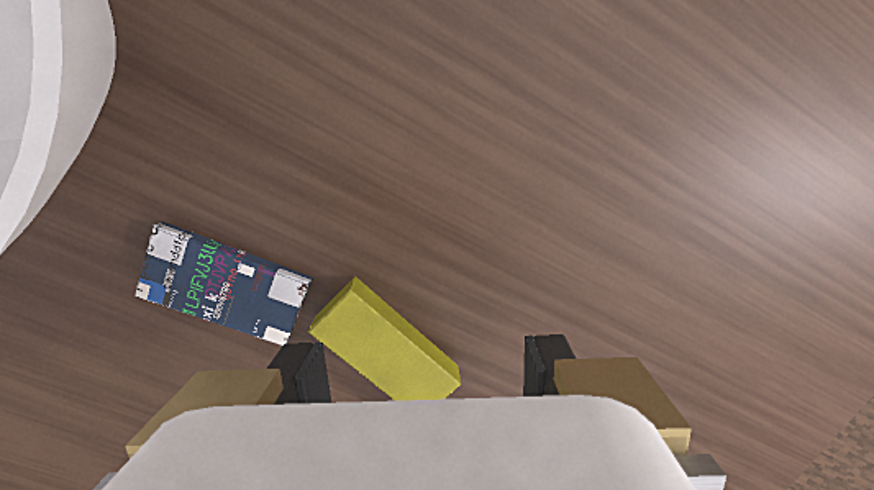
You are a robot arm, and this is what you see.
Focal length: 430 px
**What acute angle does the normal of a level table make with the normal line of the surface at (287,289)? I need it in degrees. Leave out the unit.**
0

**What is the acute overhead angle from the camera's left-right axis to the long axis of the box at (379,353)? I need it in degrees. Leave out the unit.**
45

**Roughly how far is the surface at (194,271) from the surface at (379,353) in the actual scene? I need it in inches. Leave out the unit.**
3.2

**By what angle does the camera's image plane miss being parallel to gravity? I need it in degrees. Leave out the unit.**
74

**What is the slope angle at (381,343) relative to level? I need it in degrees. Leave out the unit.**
0

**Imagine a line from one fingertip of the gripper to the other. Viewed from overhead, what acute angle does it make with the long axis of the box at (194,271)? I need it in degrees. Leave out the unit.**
27

